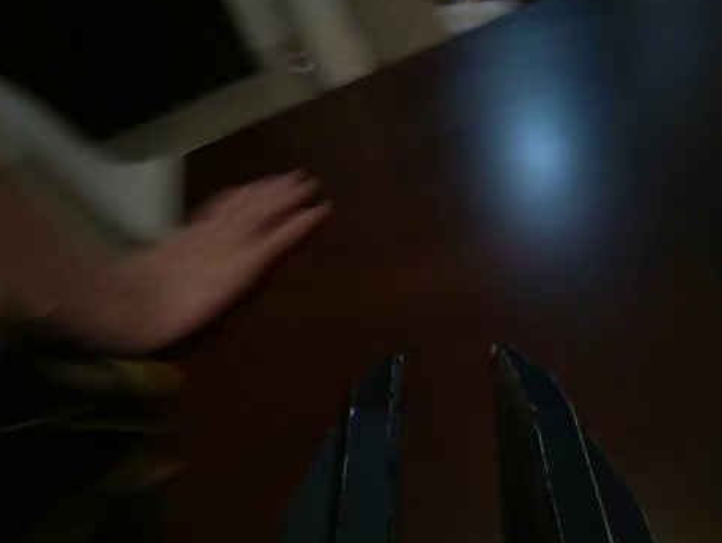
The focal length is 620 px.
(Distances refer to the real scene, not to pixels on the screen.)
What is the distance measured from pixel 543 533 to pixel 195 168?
1.621 ft

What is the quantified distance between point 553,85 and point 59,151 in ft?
2.401

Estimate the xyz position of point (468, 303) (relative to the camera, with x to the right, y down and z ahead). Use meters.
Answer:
(0.053, 0.016, 0.302)

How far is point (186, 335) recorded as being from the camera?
1.169ft

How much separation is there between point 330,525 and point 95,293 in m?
0.275

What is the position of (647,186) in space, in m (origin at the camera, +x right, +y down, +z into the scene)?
(0.151, -0.045, 0.319)

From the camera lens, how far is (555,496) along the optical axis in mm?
71

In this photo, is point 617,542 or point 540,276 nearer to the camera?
point 617,542

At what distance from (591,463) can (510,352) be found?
30 millimetres

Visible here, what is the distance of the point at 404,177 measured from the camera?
394mm

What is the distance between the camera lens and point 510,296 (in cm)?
29.6

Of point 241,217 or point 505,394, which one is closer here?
point 505,394

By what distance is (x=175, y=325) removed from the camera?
34.0cm

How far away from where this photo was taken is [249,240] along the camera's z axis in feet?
1.233

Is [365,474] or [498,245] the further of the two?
[498,245]

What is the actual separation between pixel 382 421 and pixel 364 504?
1.5cm

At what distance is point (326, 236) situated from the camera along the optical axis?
381mm

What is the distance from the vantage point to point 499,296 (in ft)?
0.978

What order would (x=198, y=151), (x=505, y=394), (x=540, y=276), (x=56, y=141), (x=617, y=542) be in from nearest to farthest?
(x=617, y=542), (x=505, y=394), (x=540, y=276), (x=198, y=151), (x=56, y=141)

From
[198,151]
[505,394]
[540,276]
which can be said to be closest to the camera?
[505,394]

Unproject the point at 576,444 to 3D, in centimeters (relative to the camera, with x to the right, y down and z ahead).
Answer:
(2.8, 2.3, 7.9)

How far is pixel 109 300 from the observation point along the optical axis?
318 mm

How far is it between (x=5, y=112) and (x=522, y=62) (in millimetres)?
767
